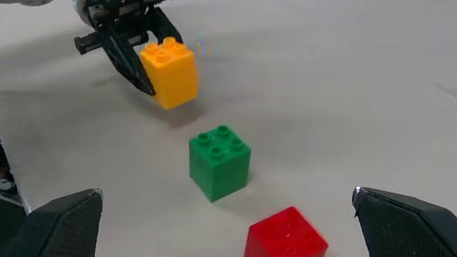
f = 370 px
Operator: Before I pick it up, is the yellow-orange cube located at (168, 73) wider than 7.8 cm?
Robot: Nope
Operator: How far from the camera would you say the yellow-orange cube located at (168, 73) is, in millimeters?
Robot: Estimated at 261 mm.
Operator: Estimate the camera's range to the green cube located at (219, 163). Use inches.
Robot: Estimated at 9.0 in.
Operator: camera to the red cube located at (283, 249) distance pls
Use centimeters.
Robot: Around 18.5 cm.
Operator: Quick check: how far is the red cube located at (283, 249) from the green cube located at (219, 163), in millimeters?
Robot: Close to 69 mm.
